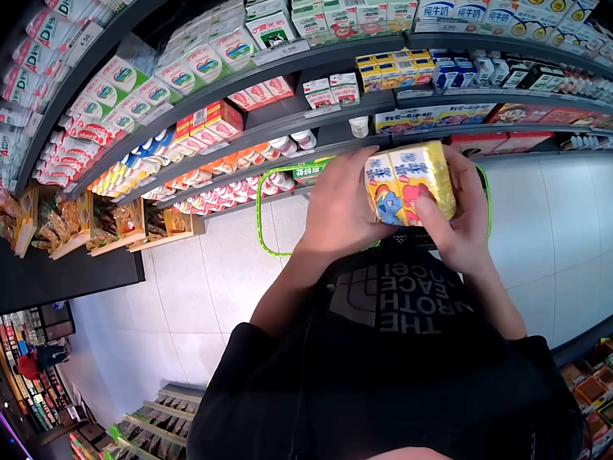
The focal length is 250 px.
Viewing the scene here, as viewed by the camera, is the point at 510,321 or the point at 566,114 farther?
the point at 566,114

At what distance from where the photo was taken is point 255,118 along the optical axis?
0.705 m

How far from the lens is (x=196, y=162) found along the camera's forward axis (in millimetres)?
774

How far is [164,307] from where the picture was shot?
65.03 inches

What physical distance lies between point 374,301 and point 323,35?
1.401 ft

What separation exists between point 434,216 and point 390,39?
362mm

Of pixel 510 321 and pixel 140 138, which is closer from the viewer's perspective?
pixel 510 321

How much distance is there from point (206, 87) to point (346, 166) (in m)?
0.377

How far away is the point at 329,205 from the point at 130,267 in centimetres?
190.3

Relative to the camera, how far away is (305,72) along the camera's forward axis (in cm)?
65.9

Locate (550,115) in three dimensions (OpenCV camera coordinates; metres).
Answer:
(0.937, -0.484, 0.558)

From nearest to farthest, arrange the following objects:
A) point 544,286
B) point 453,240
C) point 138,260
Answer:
point 453,240 < point 544,286 < point 138,260

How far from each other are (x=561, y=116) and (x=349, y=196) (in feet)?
3.605

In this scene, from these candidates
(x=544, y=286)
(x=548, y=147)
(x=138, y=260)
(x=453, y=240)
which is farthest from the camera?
(x=138, y=260)

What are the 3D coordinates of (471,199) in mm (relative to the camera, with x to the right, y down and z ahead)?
(168, -33, 218)

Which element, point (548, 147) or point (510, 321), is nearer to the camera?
point (510, 321)

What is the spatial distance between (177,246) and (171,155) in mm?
1057

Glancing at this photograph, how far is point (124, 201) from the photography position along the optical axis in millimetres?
894

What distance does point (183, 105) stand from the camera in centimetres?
47.7

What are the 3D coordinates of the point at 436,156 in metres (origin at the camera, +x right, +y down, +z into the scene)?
(0.124, -0.073, 0.215)

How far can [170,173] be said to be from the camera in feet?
2.601

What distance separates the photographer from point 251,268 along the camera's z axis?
1.503 metres

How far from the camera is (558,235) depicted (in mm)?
963
